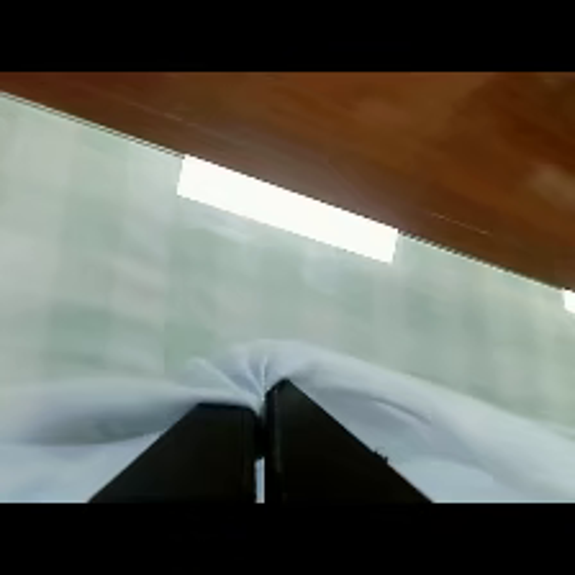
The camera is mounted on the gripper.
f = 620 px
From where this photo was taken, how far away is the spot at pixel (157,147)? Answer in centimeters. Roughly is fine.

Approximately 46 cm.

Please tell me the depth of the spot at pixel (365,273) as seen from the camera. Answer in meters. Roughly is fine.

0.54 m.

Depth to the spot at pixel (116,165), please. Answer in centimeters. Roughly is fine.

It's 44 cm away.

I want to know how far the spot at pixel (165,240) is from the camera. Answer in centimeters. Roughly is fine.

The camera is 44 cm from the spot at pixel (165,240).

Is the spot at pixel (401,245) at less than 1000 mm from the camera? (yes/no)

yes

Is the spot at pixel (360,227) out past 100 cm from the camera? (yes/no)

no

